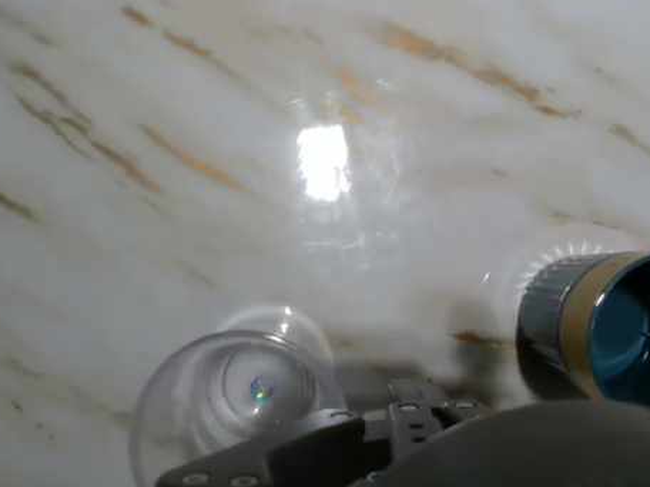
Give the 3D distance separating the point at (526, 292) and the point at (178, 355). 21.5 centimeters
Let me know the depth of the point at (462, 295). 39.7 centimeters
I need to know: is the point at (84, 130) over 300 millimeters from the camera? Yes
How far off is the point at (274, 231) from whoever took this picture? 39.4 centimeters
